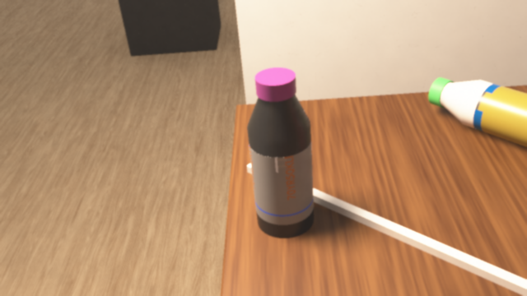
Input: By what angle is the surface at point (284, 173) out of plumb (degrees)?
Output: roughly 0 degrees
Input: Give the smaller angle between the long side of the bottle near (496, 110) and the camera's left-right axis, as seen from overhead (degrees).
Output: roughly 47 degrees
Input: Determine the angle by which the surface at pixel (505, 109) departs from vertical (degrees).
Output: roughly 38 degrees
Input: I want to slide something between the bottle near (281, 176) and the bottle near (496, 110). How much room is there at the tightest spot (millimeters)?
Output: roughly 195 mm
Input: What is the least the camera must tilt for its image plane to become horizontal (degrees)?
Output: roughly 57 degrees
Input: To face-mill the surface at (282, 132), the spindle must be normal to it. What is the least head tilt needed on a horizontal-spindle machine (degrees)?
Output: roughly 23 degrees
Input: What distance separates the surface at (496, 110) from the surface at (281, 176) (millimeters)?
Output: roughly 245 mm
